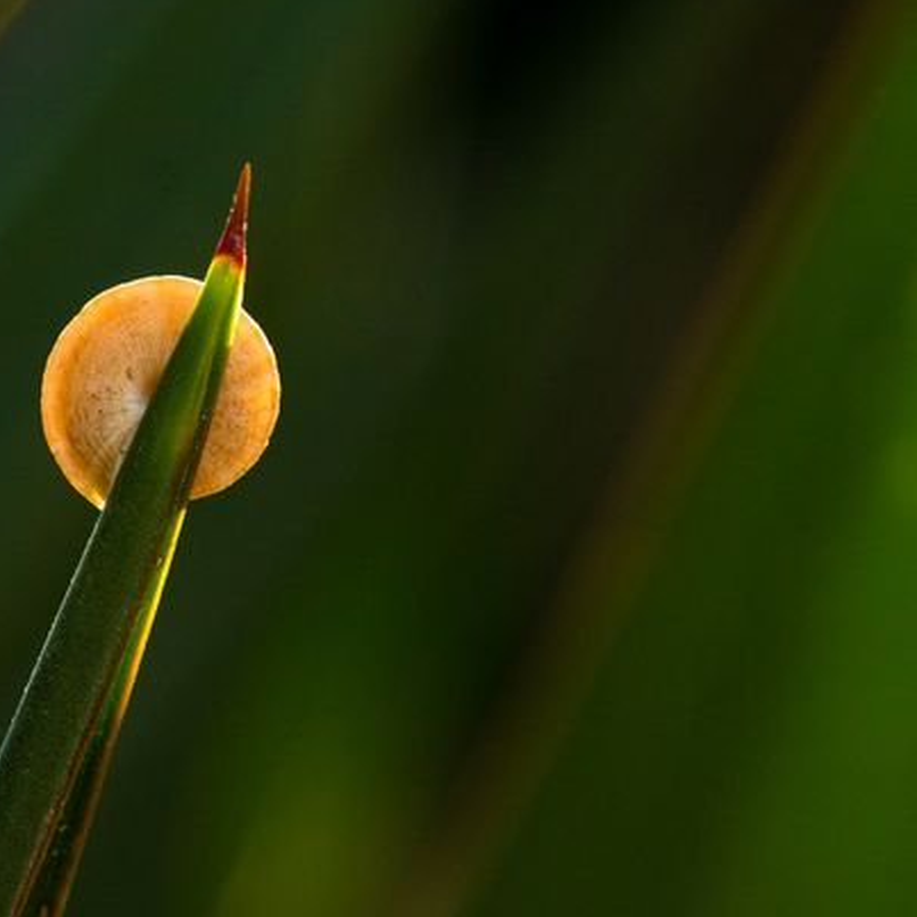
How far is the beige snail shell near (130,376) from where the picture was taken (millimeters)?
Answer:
182 mm
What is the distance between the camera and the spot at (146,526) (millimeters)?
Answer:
162 mm
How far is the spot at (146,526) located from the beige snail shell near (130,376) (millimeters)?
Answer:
23 mm
